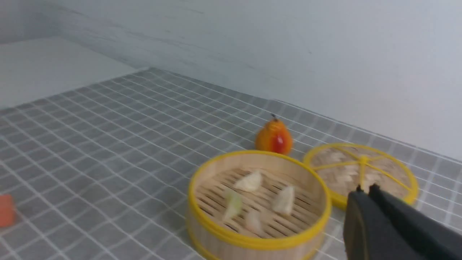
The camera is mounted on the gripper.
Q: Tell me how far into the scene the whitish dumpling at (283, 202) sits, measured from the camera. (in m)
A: 0.513 m
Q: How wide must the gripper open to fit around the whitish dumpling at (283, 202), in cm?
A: 2.9 cm
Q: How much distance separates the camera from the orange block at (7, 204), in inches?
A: 18.8 in
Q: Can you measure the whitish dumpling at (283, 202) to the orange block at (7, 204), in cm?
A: 40.7 cm
